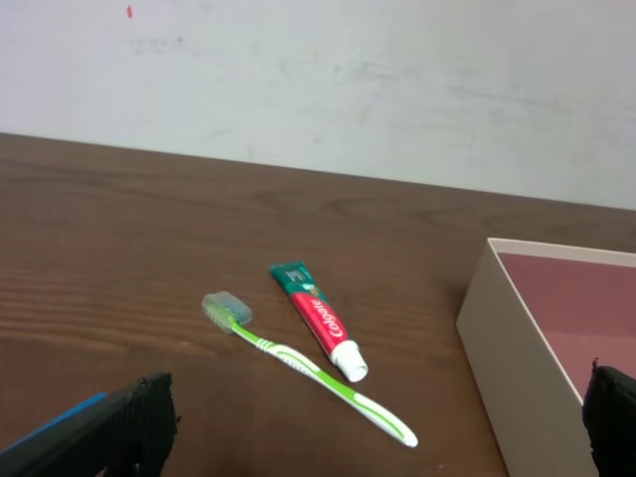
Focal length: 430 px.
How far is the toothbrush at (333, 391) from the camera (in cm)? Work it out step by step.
True size ≈ 18.7 cm
Endpoints: (205, 296), (407, 446)
Size in the image = √((407 − 205)² + (446 − 296)²) = 252 px
Depth = focal length × true size / size in the image = 430 × 18.7 / 252 = 31.9 cm
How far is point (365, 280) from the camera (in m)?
0.41
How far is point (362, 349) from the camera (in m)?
0.34
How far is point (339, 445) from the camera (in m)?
0.27
